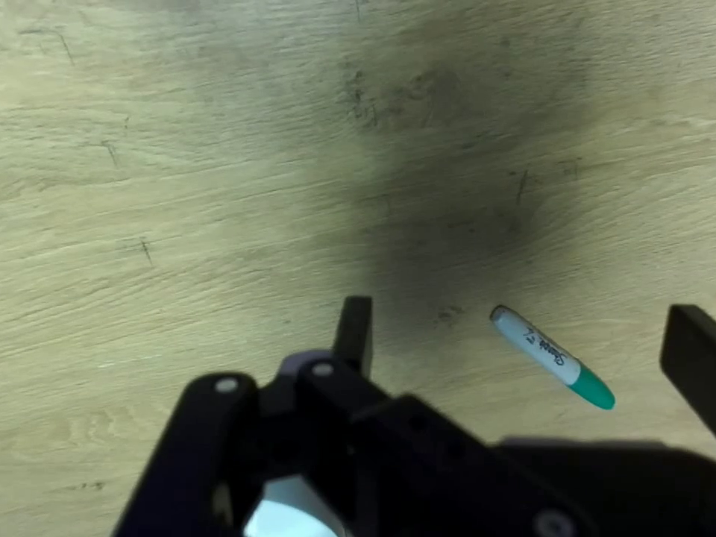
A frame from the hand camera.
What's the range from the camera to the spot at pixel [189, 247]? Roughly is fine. approximately 14 inches
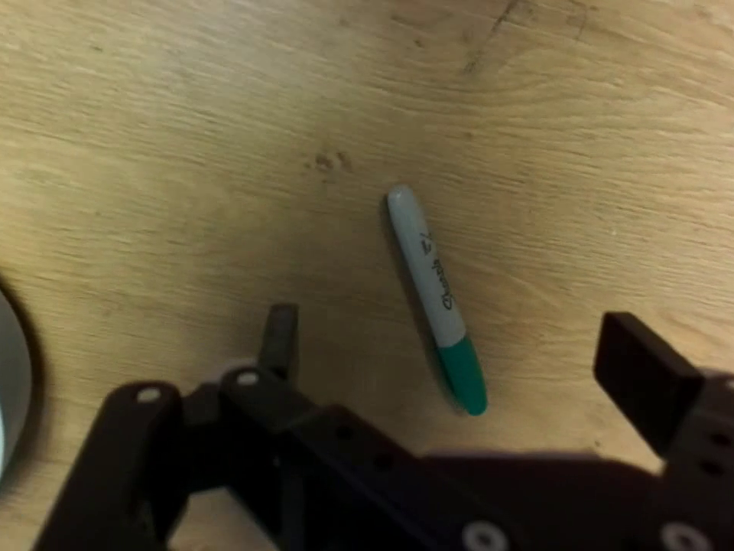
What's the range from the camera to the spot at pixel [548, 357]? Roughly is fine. approximately 13 inches
